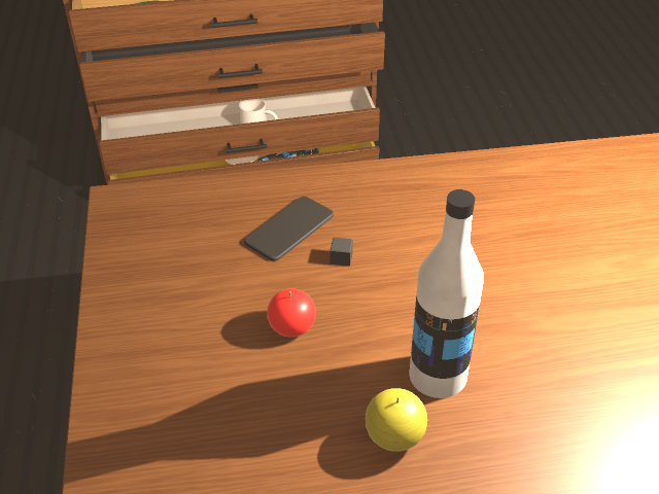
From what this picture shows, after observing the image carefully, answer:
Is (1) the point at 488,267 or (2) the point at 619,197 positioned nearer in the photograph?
(1) the point at 488,267

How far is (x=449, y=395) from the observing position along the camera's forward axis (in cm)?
107.8

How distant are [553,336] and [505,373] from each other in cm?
10.0

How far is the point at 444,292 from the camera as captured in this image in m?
0.952

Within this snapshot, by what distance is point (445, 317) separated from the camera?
97.5 centimetres

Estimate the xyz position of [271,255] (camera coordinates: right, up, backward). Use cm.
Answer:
(-8.7, -1.3, -126.3)

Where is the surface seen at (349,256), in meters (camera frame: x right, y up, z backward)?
(0.030, -0.014, -1.242)

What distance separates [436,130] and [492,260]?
1343 millimetres

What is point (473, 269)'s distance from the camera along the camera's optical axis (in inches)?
37.38

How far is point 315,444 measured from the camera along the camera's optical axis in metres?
1.030

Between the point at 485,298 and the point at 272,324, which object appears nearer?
the point at 272,324

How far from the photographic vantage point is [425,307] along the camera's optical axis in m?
0.983

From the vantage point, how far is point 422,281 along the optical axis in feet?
3.177

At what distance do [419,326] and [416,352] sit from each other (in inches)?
1.94

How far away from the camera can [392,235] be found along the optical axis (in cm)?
130.7

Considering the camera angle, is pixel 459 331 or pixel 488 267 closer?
pixel 459 331

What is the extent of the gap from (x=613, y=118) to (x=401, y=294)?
1.647m
